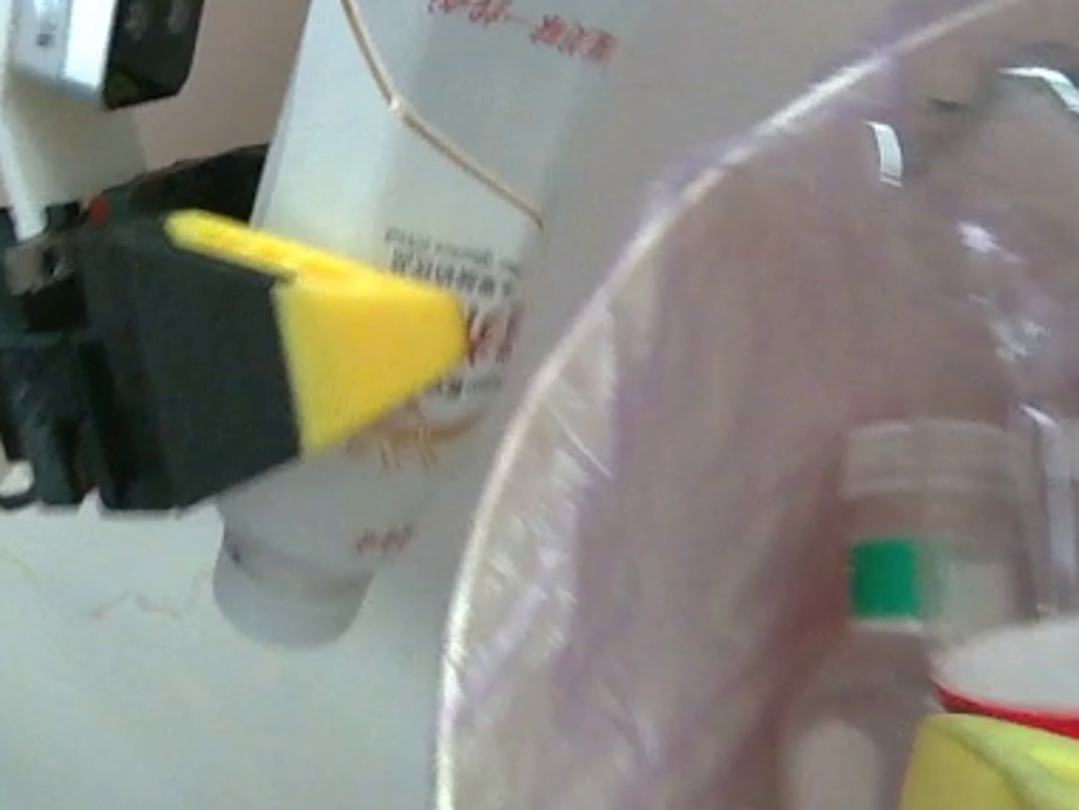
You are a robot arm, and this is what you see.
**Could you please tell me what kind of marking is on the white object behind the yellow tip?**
Red and black printed writing

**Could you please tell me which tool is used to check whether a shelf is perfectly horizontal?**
A spirit level

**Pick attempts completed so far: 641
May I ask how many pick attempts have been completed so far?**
641 pick attempts

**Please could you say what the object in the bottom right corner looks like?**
It is a yellow object, only partly in view.

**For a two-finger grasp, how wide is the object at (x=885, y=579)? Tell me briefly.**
Probably around 1.6 cm.

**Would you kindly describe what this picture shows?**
A black and yellow gripper part is in front of a white container with printing on it, beside a clear, purplish plastic item with a curved edge and a few other objects on the right.

